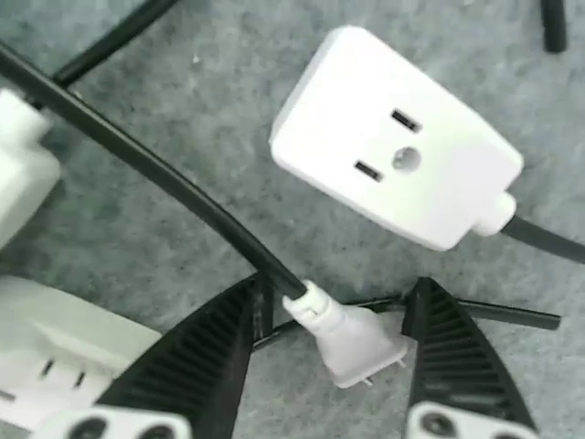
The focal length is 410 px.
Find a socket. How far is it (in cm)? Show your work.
Position in the image: (393, 175)
Endpoints: (364, 215), (442, 88)
Apparent size = √((442 - 364)² + (215 - 88)²) = 149 px
Actual size ≈ 2.8 cm
Distance from the camera = focal length × actual size / apparent size = 410 × 2.8 / 149 = 7.7 cm
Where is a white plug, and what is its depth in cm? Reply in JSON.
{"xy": [356, 346], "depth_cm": 11.1}
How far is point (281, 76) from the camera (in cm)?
9.1
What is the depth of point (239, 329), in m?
0.104
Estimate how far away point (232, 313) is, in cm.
10.6
